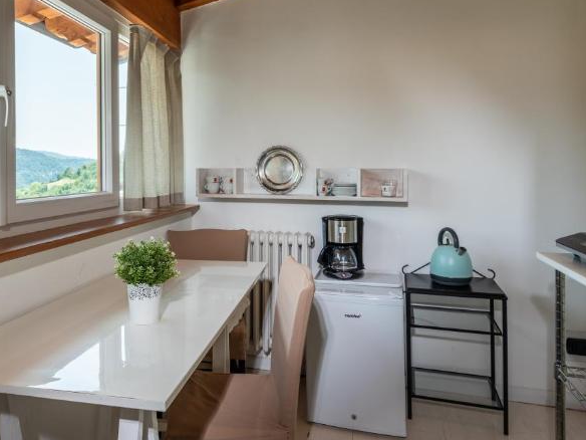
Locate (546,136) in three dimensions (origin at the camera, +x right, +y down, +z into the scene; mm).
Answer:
(1305, -460, 2420)

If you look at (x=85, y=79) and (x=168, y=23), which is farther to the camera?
(x=168, y=23)

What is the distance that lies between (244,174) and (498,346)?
170 centimetres

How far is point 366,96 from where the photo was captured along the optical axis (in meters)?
2.52

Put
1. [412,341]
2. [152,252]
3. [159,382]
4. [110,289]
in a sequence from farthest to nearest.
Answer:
[412,341]
[110,289]
[152,252]
[159,382]

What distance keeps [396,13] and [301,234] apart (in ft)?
4.58

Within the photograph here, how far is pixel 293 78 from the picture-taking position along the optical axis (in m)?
2.57

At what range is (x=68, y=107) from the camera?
175 cm

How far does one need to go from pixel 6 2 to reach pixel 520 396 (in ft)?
9.99

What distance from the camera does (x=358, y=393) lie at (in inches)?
85.8

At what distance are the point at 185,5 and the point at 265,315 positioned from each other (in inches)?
79.3

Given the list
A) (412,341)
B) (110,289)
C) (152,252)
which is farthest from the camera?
(412,341)

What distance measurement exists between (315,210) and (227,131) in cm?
74

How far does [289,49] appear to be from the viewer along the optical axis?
101 inches

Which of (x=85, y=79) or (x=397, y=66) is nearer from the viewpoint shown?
(x=85, y=79)

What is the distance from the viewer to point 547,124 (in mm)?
2414

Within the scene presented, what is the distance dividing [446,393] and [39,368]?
2.24 metres

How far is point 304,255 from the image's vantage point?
8.59 ft

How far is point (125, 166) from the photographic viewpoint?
81.4 inches

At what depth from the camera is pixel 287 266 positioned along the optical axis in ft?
5.26

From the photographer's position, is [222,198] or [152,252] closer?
[152,252]

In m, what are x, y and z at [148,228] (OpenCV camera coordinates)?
(-0.76, 0.04, 2.16)

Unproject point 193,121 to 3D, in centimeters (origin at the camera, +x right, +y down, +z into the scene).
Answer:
(-66, -65, 268)
